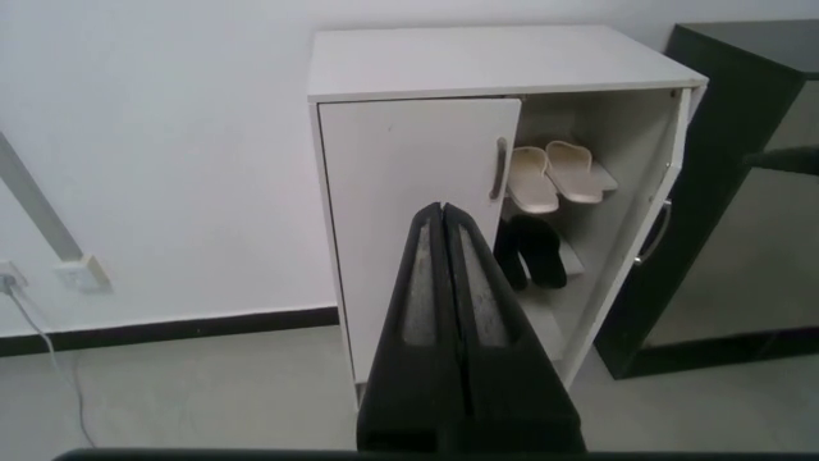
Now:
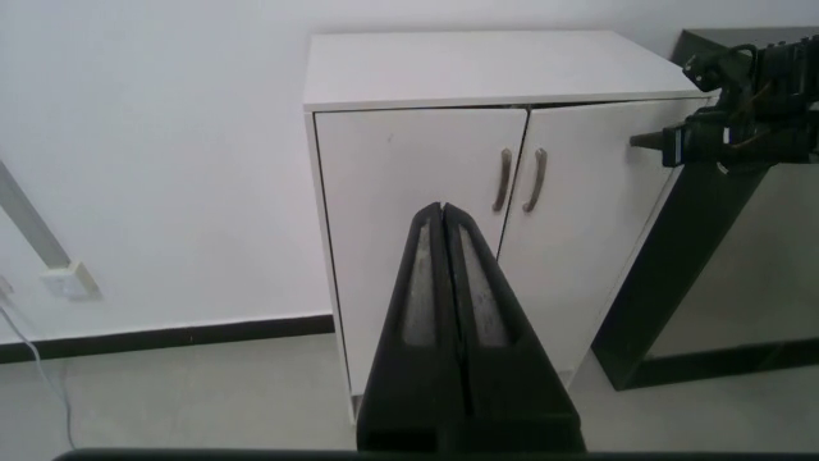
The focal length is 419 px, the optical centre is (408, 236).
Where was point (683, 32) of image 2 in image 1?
[676, 26]
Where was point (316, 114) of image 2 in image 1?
[320, 105]
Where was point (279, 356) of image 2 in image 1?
[284, 348]
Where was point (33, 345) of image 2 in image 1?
[47, 336]
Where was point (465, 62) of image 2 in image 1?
[462, 55]
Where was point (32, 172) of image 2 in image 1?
[47, 167]
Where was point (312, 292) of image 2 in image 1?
[316, 285]
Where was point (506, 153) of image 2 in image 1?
[501, 141]
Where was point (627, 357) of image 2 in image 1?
[624, 346]
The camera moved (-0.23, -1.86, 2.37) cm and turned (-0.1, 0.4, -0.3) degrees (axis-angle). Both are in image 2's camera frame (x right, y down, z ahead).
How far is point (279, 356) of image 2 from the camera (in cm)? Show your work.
In image 1: (284, 348)
Lens distortion: small
Without the rotation = (284, 348) rotated by (0.1, -0.4, 0.3) degrees = (280, 347)
Disparity in y = 347 − 356 = -9 px, too small to triangulate
Depth by eye ≈ 108.5 cm
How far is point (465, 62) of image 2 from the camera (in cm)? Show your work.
In image 1: (462, 55)
Lens distortion: small
Without the rotation = (462, 55) rotated by (0.1, -0.4, 0.3) degrees = (460, 55)
Disparity in y = 55 − 62 = -7 px, too small to triangulate
Depth by eye ≈ 55.8 cm
